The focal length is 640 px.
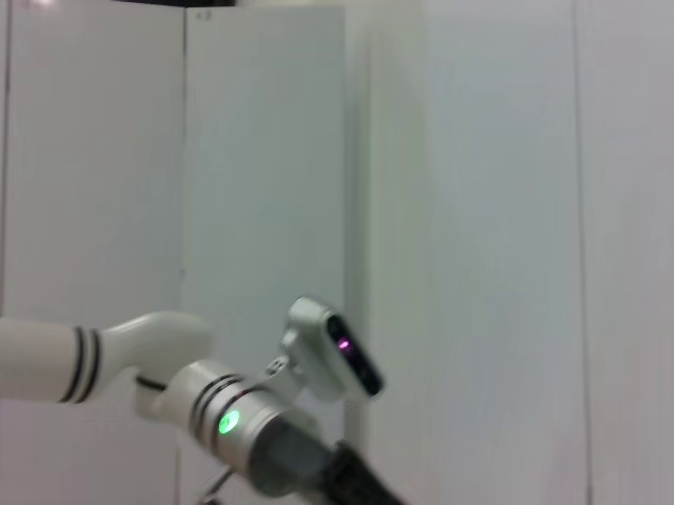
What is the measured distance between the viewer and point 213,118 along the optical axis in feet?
4.995

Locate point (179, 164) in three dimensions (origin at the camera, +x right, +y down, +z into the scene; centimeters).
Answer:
(-39.2, -21.4, 152.5)

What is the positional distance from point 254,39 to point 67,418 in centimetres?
95.3

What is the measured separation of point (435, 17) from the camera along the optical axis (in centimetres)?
100.9

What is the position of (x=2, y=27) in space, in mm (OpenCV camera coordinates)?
(-797, -530, 1500)

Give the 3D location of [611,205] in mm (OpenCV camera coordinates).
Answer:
(249, -45, 600)

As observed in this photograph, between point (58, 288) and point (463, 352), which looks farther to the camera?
point (58, 288)

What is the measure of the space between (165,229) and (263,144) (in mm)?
308

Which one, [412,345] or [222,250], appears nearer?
[412,345]

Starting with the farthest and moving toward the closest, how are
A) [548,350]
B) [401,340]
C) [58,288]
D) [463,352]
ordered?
1. [58,288]
2. [401,340]
3. [463,352]
4. [548,350]

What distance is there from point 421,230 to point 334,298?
1.632ft

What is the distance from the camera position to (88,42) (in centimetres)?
151.8

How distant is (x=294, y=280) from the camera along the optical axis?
149.7cm

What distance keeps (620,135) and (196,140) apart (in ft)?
3.670

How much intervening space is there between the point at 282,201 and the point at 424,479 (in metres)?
0.749

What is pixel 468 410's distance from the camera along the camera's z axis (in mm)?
866

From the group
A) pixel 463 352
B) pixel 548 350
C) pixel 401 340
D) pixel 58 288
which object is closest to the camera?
pixel 548 350

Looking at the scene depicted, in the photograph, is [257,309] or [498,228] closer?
[498,228]

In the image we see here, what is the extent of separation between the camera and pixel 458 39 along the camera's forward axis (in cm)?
92.8

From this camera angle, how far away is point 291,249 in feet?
4.931

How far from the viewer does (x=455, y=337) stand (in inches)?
35.98

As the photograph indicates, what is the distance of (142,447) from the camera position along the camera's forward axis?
1414mm

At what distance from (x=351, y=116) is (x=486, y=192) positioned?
0.723 meters
